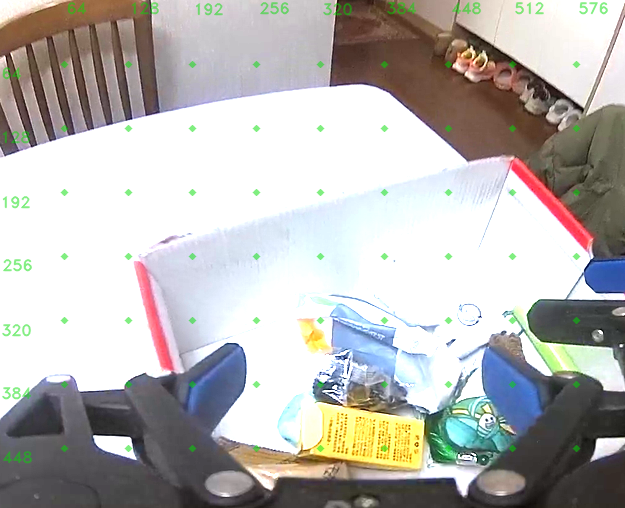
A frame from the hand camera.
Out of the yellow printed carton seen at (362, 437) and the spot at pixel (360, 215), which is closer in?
The yellow printed carton seen at (362, 437)
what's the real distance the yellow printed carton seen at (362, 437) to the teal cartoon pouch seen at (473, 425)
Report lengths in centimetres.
Approximately 6.7 cm
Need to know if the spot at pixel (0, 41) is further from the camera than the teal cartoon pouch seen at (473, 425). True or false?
True
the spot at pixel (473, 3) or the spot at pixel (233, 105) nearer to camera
The spot at pixel (233, 105)
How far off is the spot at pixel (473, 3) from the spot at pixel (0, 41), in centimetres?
Approximately 221.7 cm
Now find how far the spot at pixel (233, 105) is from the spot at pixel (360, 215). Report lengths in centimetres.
Approximately 31.2 cm
